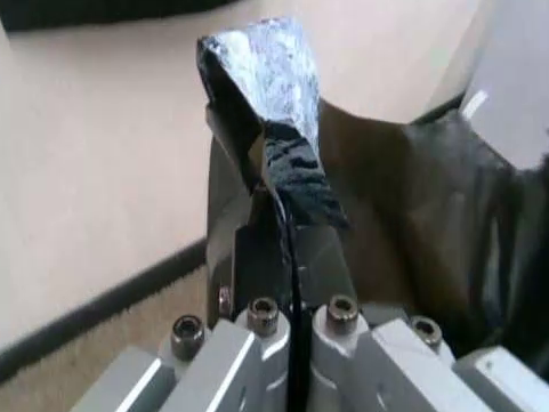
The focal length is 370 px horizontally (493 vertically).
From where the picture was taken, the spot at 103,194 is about 19 in away.
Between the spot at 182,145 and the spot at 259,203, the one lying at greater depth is the spot at 182,145.
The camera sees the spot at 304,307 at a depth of 4 in.
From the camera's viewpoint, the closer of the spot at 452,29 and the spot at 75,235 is the spot at 75,235.
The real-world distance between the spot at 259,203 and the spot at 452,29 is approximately 33 in.
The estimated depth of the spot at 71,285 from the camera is 20 in.
